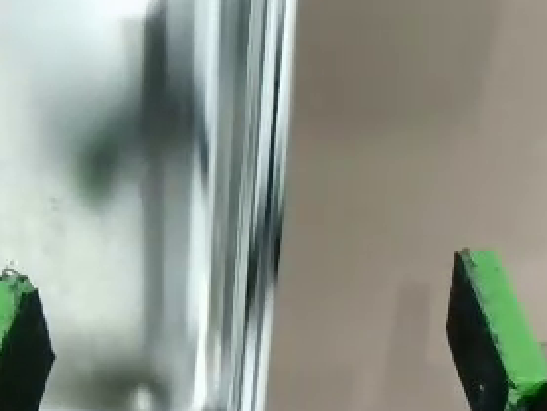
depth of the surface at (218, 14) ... 14.7 centimetres.
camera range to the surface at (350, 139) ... 16.1 centimetres.
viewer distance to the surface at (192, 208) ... 16.8 centimetres.
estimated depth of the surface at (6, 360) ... 11.1 centimetres.
